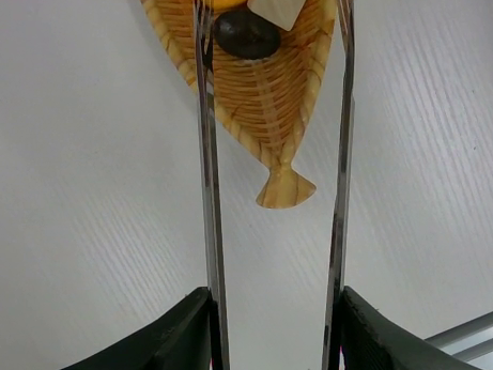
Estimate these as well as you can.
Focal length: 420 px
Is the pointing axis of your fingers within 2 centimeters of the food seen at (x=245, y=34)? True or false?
False.
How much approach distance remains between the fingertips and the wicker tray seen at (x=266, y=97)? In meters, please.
That'd be 0.133 meters.
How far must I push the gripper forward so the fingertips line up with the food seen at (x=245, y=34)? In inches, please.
5.8 inches forward.
